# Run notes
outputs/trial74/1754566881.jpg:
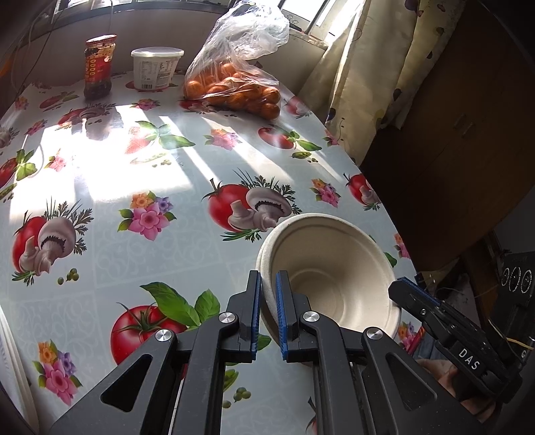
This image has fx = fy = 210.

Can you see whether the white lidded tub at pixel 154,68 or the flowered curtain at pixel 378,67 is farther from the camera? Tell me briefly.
the flowered curtain

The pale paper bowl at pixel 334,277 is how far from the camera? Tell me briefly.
Looks like 192 millimeters.

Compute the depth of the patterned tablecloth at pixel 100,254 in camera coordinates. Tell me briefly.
Estimated at 138 millimeters.

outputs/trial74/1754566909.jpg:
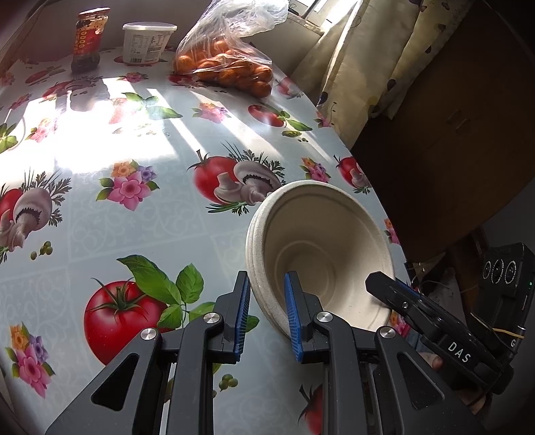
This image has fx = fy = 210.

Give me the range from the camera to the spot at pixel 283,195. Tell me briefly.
About 144 millimeters from the camera.

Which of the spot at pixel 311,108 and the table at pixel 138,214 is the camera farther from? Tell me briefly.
The spot at pixel 311,108 is deeper.

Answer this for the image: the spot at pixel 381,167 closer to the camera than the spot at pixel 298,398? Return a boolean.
false

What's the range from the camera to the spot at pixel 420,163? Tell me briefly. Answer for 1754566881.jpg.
720 millimeters.

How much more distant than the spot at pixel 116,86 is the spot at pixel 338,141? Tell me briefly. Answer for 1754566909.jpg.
157 millimeters farther.

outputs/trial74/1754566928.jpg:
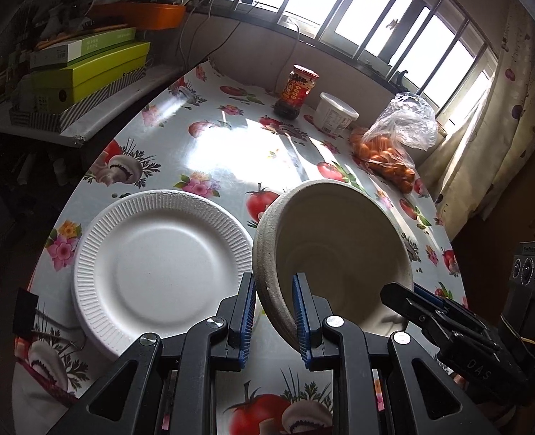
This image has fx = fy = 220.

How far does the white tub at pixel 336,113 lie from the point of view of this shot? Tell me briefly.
501 millimeters from the camera.

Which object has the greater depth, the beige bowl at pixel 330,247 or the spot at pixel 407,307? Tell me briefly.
The beige bowl at pixel 330,247 lies farther out.

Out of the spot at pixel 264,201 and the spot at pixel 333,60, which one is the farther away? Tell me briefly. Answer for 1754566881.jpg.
The spot at pixel 333,60 is farther.

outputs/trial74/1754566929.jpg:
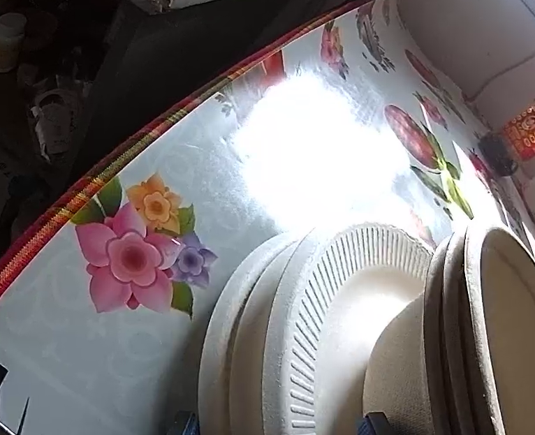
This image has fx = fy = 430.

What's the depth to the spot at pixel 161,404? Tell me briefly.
Approximately 119 millimeters.

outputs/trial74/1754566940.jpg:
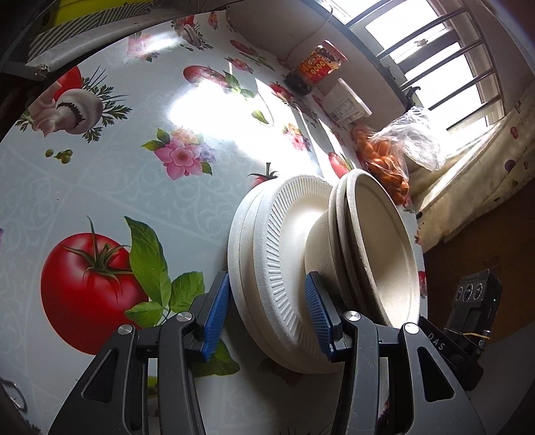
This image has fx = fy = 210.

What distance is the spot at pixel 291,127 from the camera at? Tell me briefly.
About 271 millimeters from the camera.

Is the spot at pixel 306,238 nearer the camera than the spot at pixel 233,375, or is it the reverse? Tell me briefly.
The spot at pixel 233,375 sits closer.

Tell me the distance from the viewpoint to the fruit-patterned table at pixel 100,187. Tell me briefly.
Maybe 97 millimeters.

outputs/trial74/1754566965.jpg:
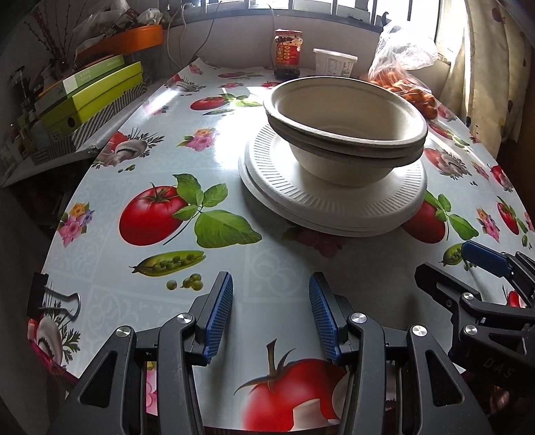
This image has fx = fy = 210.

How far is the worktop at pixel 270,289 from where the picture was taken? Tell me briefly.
Estimated at 127 millimeters.

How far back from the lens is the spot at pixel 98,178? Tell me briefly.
Looks like 198 millimeters.

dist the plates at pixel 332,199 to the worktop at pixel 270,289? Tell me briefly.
Straight line: 79 millimeters.

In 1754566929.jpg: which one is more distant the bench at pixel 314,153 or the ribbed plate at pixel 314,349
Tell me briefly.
It would be the bench.

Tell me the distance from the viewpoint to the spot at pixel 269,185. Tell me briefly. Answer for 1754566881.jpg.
It's 267 millimeters away.

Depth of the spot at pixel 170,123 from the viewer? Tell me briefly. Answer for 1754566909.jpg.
I'd estimate 221 millimeters.

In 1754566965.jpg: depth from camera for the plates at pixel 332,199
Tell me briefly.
Around 153 millimeters.

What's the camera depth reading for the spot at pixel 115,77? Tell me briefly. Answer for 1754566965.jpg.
The depth is 325 millimeters.

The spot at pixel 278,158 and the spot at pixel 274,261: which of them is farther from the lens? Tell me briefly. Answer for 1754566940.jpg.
The spot at pixel 278,158, I'd say.

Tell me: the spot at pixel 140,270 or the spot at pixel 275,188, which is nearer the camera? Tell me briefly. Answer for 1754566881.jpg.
The spot at pixel 140,270, I think.

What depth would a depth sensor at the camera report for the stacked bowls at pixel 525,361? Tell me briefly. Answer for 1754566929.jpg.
About 162 millimeters from the camera.

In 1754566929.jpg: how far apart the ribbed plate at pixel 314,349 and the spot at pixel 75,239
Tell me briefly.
About 83 millimeters, straight-line.

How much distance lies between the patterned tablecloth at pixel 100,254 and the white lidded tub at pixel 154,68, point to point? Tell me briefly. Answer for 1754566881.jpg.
About 369 millimeters, straight-line.

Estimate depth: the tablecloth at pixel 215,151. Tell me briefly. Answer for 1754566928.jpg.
The camera is 331 millimeters from the tablecloth at pixel 215,151.

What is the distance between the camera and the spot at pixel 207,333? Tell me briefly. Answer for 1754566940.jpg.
The spot at pixel 207,333 sits about 71 millimeters away.

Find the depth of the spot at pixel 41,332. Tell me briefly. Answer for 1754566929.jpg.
Around 109 millimeters.

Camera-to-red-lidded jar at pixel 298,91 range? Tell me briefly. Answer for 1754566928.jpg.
Around 459 millimeters.

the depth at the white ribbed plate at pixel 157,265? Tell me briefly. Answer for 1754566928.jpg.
About 186 millimeters from the camera.

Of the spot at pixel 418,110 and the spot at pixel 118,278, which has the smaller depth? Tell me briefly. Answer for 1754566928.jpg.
The spot at pixel 118,278, it seems.

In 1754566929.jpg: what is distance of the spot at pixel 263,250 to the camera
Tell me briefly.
156 millimeters from the camera.

